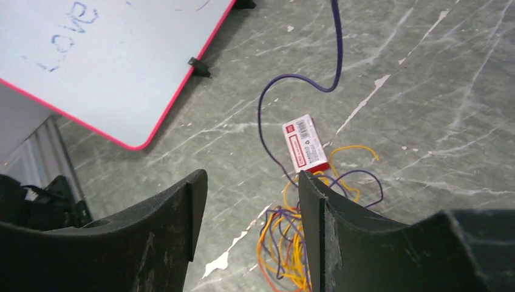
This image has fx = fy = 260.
Seen from the wrist camera, the small red-and-white box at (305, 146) is offset from the fingertips by 6 cm right.
Along where the gripper points, the separation between its tips and the small red-and-white box is 12 cm.
